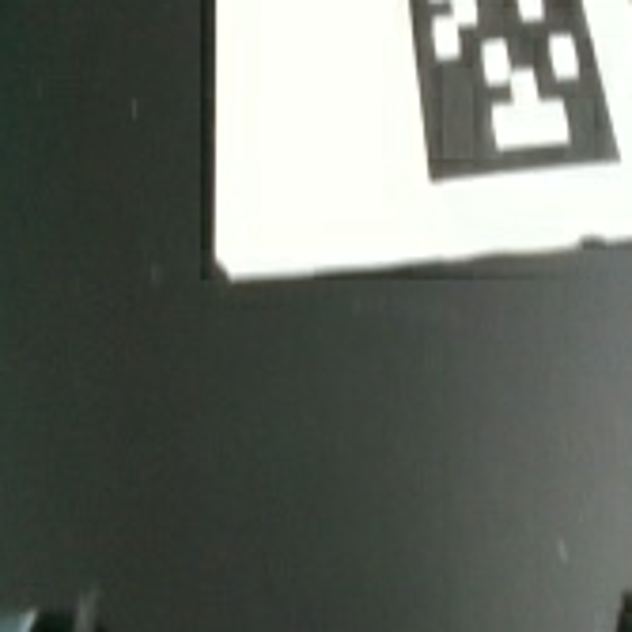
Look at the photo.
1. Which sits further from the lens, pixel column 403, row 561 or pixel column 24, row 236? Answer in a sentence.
That would be pixel column 24, row 236.
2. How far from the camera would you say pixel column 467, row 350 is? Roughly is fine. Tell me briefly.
Approximately 130 millimeters.
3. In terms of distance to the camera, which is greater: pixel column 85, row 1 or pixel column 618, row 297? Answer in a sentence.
The more distant is pixel column 85, row 1.
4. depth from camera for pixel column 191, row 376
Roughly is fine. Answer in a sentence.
Pixel column 191, row 376 sits about 128 millimeters away.
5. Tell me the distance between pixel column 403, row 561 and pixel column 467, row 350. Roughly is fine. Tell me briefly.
roughly 31 millimeters
